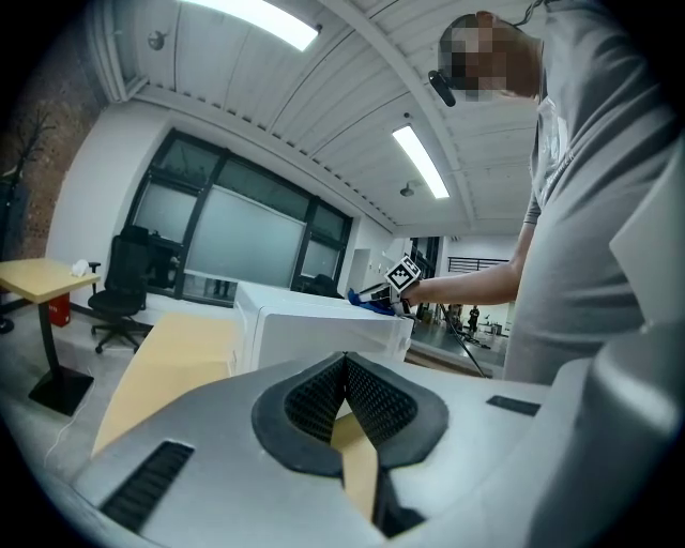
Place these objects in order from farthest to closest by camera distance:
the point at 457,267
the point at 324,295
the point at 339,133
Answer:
the point at 457,267, the point at 339,133, the point at 324,295

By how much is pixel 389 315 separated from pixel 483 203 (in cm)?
314.6

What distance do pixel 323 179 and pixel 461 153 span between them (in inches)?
83.65

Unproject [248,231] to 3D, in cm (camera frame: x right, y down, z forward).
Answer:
(-151.3, -66.2, 229.3)

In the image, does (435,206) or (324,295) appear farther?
(435,206)

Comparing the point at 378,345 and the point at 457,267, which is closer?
the point at 378,345

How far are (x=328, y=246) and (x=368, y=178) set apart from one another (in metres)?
1.534

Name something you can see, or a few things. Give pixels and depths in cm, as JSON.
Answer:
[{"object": "microwave", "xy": [310, 331], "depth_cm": 23.6}]

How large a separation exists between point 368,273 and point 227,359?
2688 mm

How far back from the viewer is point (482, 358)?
2.473 m

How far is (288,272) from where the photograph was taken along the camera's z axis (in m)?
2.814

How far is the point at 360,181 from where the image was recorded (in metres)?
2.697

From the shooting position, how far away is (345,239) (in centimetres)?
352.9

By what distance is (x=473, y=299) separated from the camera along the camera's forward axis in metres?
0.337

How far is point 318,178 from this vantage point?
2.499 m

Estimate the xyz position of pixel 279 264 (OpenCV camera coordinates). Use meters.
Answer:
(-1.128, -0.152, 2.695)

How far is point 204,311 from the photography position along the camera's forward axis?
177.8 cm

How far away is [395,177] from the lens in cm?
235.9
